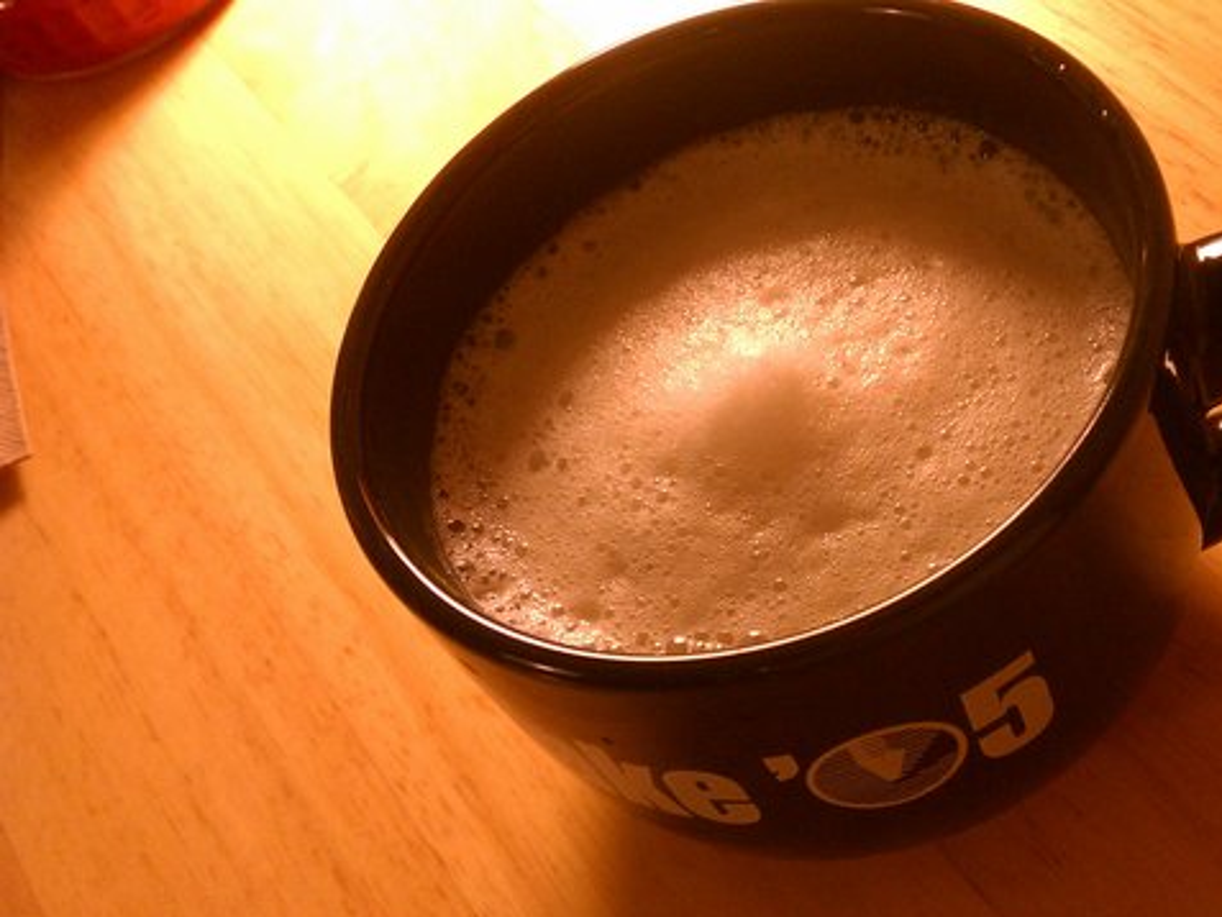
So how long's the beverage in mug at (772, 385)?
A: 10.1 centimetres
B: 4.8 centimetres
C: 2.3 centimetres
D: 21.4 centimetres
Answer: A
